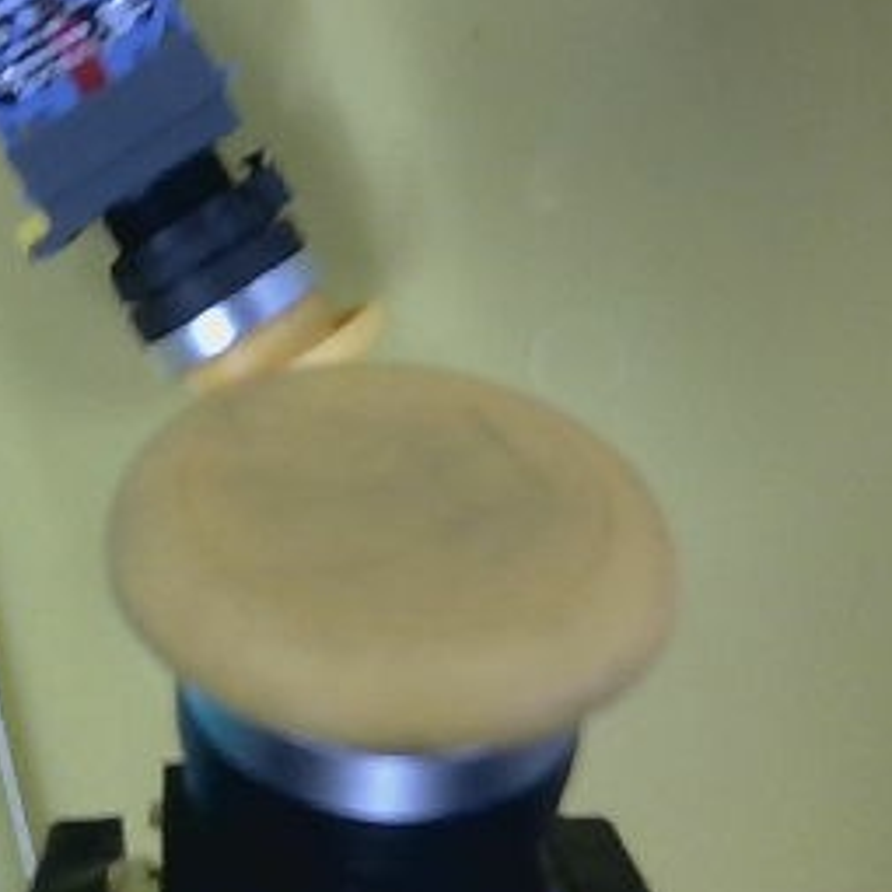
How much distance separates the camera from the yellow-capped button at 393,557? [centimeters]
12.0 cm
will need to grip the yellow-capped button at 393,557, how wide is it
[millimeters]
44 mm
